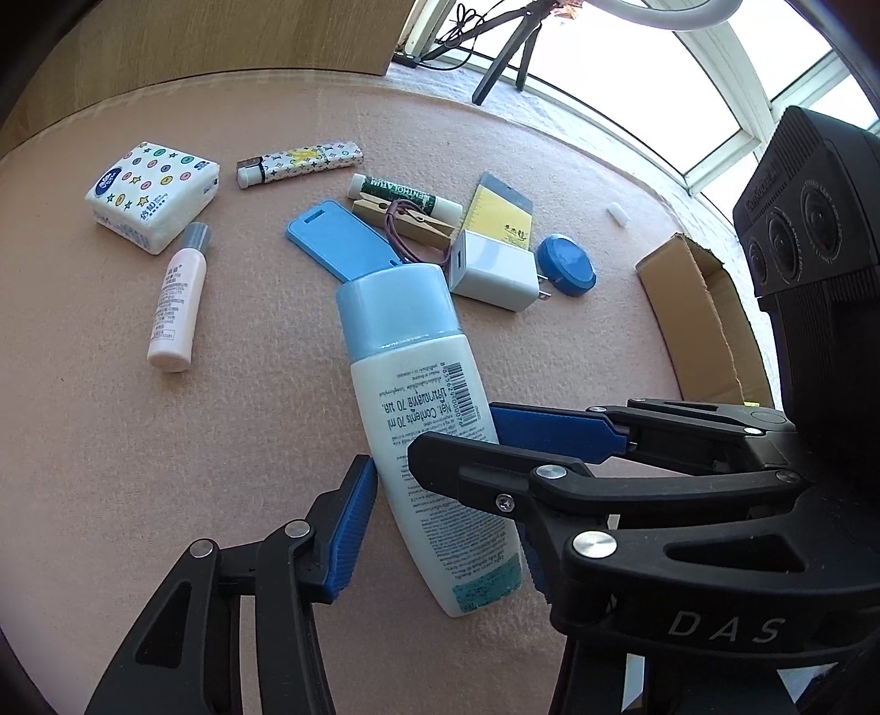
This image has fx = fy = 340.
The white charger has a width of 5.1 centimetres.
Comparing how far the white charger and the cardboard box are from the camera, the farther is the cardboard box.
The blue disc located at (564,262) and the cardboard box located at (692,293) sit about 13.7 centimetres from each other.
